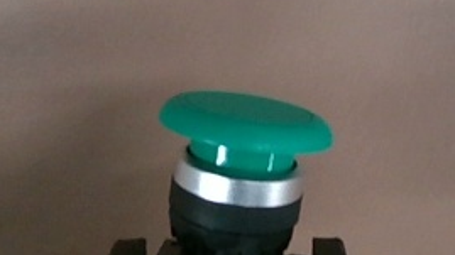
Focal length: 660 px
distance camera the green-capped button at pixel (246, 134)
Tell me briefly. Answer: In camera coordinates, the green-capped button at pixel (246, 134) has a depth of 133 millimeters.
